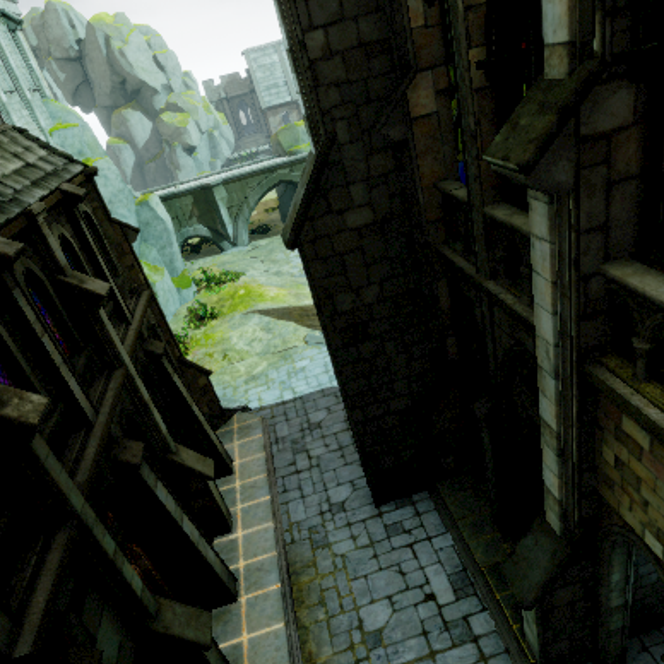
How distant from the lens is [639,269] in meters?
5.77

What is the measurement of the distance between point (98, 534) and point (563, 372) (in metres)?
7.29

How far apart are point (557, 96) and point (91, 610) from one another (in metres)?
8.95

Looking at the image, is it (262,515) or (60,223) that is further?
(262,515)

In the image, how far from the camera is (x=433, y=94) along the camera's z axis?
10756 millimetres

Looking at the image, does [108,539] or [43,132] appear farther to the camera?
[43,132]

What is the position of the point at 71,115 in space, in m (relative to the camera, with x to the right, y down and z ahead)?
(-12.45, -10.14, 29.15)

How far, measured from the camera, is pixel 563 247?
20.1ft

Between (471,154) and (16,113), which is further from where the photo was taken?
(16,113)

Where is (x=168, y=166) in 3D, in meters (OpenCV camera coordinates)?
(-18.39, -18.26, 67.46)

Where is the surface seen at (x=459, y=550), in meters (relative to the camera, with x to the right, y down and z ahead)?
(3.12, 5.34, 12.56)

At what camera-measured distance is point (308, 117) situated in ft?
35.6

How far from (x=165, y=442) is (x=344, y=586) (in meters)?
5.63

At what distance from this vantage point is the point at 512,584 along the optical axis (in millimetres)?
8690

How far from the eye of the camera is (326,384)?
2140cm

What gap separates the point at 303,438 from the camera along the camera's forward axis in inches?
727

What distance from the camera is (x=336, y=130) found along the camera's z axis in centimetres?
1086

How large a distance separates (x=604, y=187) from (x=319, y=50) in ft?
21.0

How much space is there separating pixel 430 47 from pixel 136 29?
6580 cm

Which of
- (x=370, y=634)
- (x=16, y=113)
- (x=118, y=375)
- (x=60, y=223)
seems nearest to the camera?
(x=370, y=634)

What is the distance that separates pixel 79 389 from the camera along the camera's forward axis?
10.4 meters

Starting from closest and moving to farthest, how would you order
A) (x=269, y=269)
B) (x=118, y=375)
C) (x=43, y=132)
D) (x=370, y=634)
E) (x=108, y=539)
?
(x=108, y=539) → (x=370, y=634) → (x=118, y=375) → (x=43, y=132) → (x=269, y=269)

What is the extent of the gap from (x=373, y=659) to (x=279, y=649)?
2.07 metres
